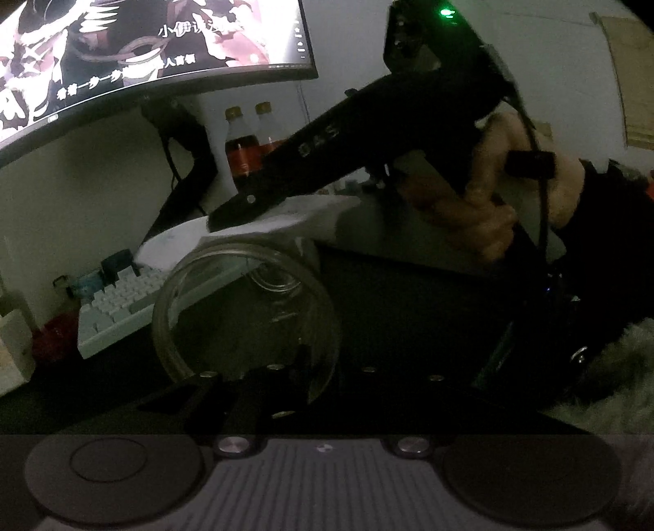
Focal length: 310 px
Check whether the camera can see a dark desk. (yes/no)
Yes.
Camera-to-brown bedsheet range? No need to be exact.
I can't answer that: there isn't a brown bedsheet in the photo.
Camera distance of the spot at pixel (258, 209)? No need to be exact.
0.17 m.
